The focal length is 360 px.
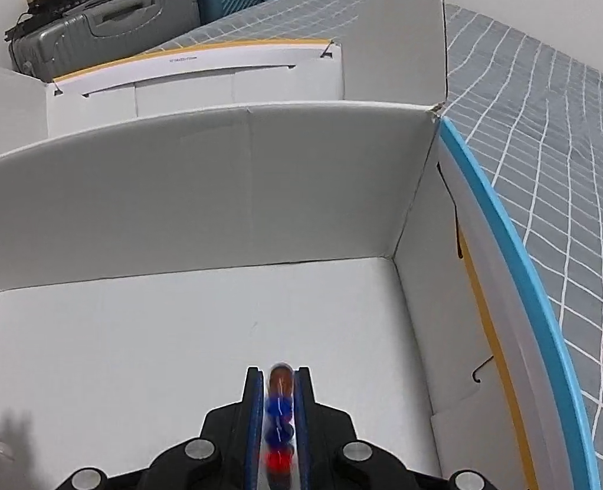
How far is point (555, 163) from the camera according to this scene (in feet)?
1.356

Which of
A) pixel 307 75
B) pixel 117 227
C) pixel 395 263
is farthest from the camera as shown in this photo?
pixel 307 75

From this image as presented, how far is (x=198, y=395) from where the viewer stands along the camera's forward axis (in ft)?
0.610

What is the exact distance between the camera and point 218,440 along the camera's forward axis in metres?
0.075

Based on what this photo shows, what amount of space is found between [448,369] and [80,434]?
21.2 centimetres

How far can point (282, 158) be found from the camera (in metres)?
0.177

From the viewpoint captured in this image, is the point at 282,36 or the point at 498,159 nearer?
the point at 498,159

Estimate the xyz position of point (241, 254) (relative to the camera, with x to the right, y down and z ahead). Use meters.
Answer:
(-0.039, 0.006, 0.231)

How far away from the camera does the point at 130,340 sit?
0.671 ft

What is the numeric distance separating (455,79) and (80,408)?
70.5 cm

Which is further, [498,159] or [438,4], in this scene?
[498,159]

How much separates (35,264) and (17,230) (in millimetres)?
36

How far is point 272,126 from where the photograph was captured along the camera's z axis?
16.2cm

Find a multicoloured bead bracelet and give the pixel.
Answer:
[278, 438]

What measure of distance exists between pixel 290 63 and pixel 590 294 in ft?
1.229

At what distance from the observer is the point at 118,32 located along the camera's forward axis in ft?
2.045

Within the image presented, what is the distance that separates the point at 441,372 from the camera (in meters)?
0.174

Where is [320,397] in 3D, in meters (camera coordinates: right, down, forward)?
(0.011, 0.084, 0.188)
